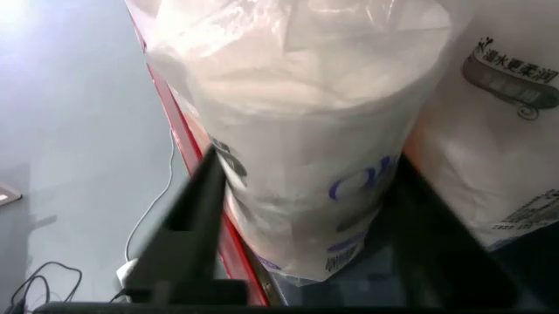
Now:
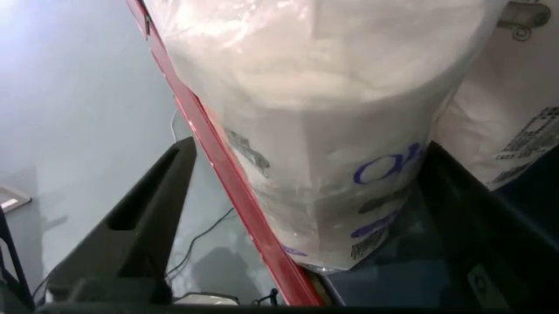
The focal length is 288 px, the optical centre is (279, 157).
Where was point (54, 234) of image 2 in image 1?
[42, 233]
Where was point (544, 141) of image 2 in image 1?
[547, 217]
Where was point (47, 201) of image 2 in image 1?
[37, 200]
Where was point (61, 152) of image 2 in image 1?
[57, 150]
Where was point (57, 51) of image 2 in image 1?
[63, 49]
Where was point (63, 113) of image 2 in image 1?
[63, 111]
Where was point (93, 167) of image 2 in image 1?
[87, 167]
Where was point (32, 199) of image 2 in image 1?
[23, 196]
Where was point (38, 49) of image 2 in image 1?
[45, 45]
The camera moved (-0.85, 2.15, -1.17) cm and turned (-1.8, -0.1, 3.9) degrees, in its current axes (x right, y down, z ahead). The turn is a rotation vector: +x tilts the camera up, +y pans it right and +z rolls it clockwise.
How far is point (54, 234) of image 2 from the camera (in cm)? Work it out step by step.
In image 1: (42, 233)
Lens distortion: small
Without the rotation = (42, 233) rotated by (1.8, 0.1, -3.9) degrees = (50, 239)
Shift in y = 239 - 234 = 5 px, too small to triangulate
Depth ~ 123.7 cm
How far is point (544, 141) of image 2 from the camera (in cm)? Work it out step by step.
In image 1: (547, 217)
Lens distortion: small
Without the rotation = (547, 217) rotated by (1.8, 0.1, -3.9) degrees = (550, 189)
Shift in y = 189 - 141 = 48 px
Pixels from centre = 189 - 157 = 32 px
Depth = (focal length * move down - pixels from centre * move ahead) / shift = (288 * 2.15 - 32 * (-1.17)) / 48 = (619.2 - (-37.44)) / 48 = 656.64 / 48 = 13.7 cm
